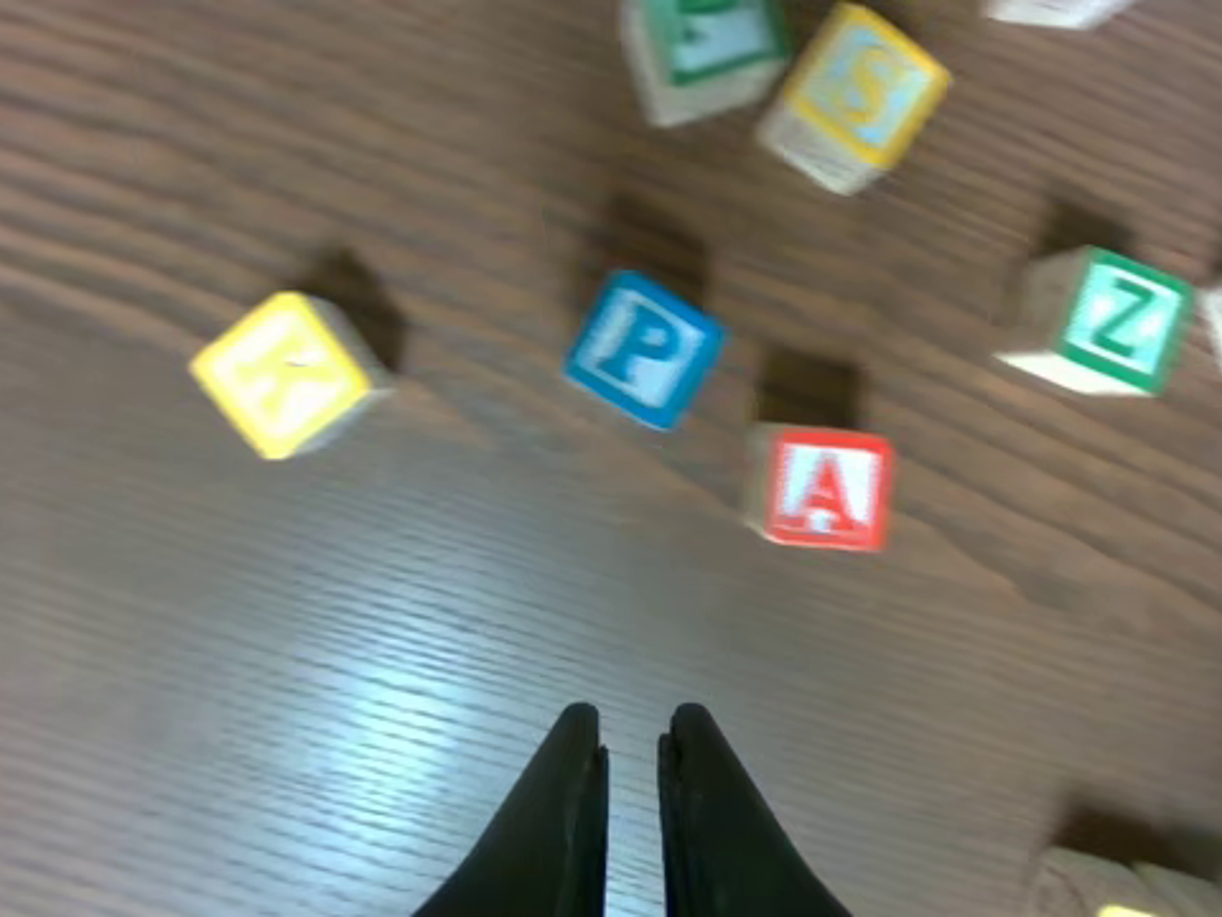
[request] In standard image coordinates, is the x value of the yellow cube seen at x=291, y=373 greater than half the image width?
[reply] no
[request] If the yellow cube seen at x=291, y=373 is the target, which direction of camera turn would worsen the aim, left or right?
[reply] right
